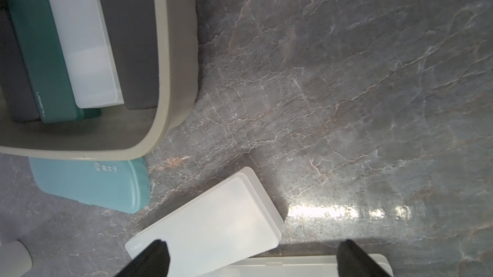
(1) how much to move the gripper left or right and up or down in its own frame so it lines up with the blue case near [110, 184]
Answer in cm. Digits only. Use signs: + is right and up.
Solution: [-16.9, -6.2]
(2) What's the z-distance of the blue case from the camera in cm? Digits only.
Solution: 23.7
